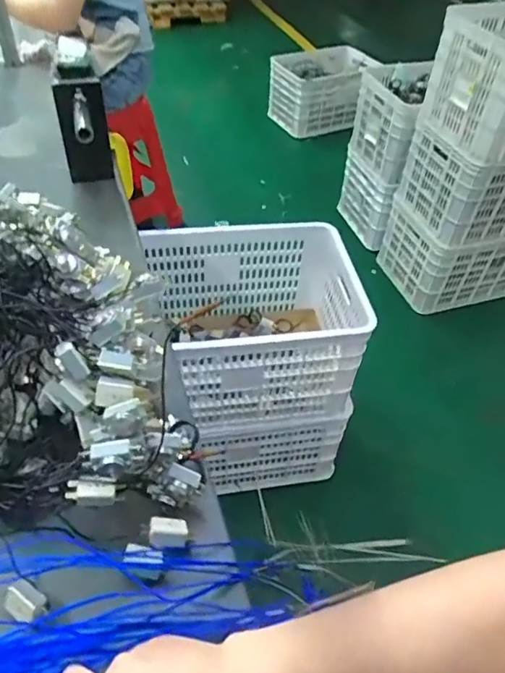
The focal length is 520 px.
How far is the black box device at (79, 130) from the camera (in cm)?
97.9
